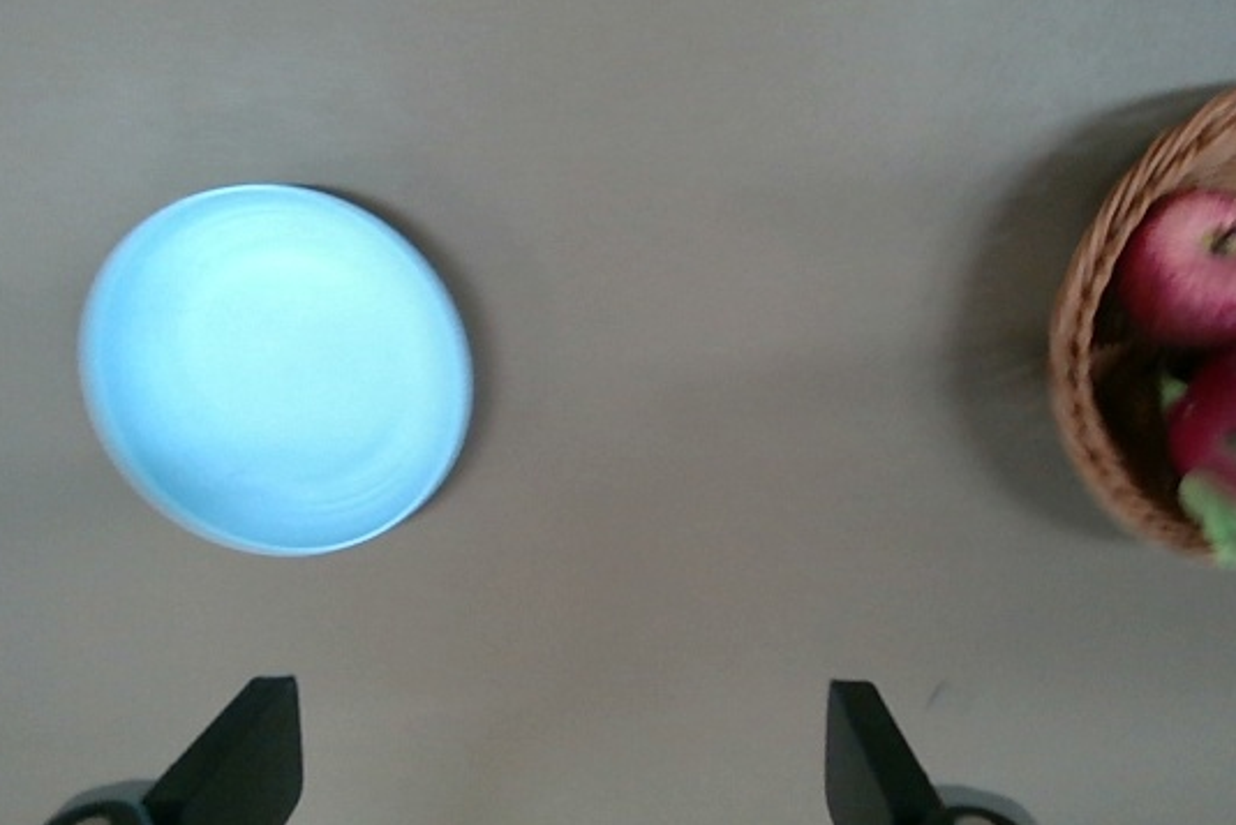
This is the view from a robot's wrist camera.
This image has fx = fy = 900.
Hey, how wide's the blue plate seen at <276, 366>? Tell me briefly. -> Side to side, the width of the blue plate seen at <276, 366> is about 8.0 inches.
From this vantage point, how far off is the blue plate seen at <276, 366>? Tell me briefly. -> The blue plate seen at <276, 366> sits 19.1 inches from the camera.
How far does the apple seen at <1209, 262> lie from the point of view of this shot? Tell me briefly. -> The camera sees the apple seen at <1209, 262> at a depth of 15.4 inches.
